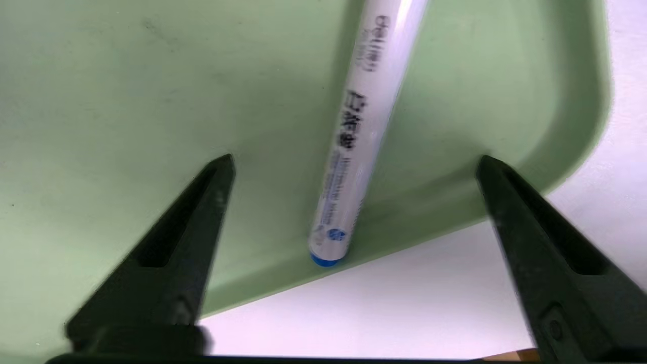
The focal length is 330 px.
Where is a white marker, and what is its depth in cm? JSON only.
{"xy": [391, 16], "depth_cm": 7.6}
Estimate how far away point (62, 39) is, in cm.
9.9
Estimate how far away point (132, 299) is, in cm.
6.6
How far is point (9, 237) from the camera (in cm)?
16.1
